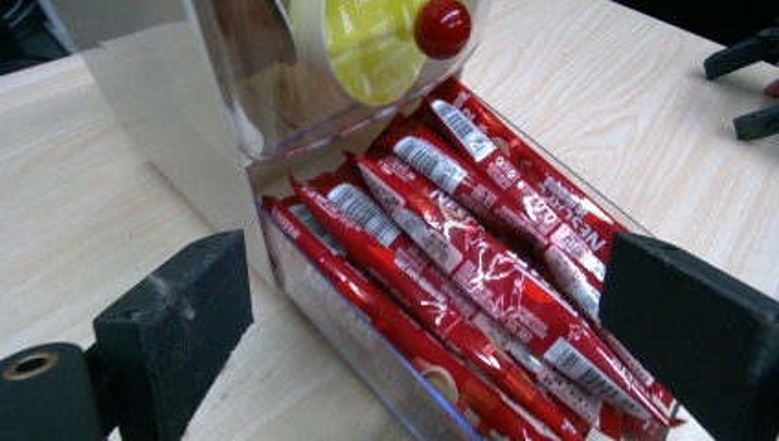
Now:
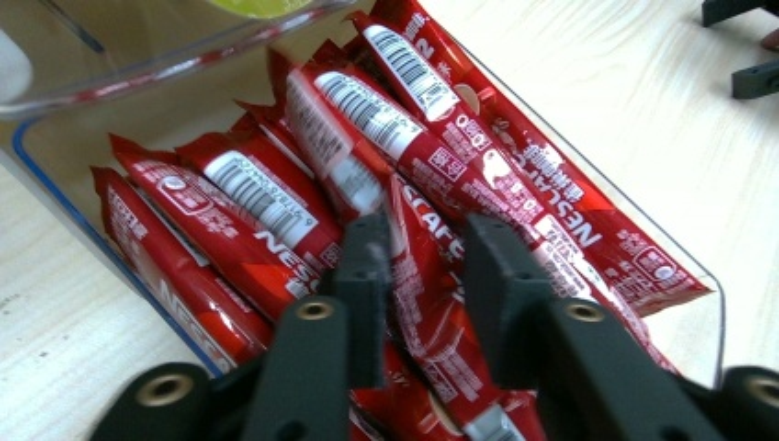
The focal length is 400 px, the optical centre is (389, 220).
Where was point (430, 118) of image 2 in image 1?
[477, 160]
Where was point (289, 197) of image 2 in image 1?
[383, 212]
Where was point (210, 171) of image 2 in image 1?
[331, 196]
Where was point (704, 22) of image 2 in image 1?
[708, 77]
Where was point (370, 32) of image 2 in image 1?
[434, 104]
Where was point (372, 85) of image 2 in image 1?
[434, 142]
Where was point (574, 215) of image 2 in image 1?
[584, 227]
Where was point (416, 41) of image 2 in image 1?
[462, 110]
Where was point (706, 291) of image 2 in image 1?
hidden
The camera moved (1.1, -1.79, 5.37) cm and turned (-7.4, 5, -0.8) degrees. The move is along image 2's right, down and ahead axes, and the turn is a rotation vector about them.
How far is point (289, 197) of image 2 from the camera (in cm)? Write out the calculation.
Same point in image 1: (383, 212)
Lens distortion: small
With the camera's turn undone = (383, 212) rotated by (7.4, -5, 0.8) degrees = (348, 159)
Disparity in x = 348 - 289 = 59 px
Pixels from centre = 348 - 389 = -41 px
Depth = (focal length × move right - pixels from centre × move ahead) / disparity = (400 × 1.1 - (-41) × 5.37) / 59 = (440 - (-220.17)) / 59 = 660.17 / 59 = 11.2 cm
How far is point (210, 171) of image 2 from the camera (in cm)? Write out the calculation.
Same point in image 1: (331, 196)
Lens distortion: small
With the camera's turn undone = (331, 196) rotated by (7.4, -5, 0.8) degrees = (294, 141)
Disparity in x = 294 - 210 = 84 px
Pixels from centre = 294 - 389 = -95 px
Depth = (focal length × move right - pixels from centre × move ahead) / disparity = (400 × 1.1 - (-95) × 5.37) / 84 = (440 - (-510.15)) / 84 = 950.15 / 84 = 11.3 cm
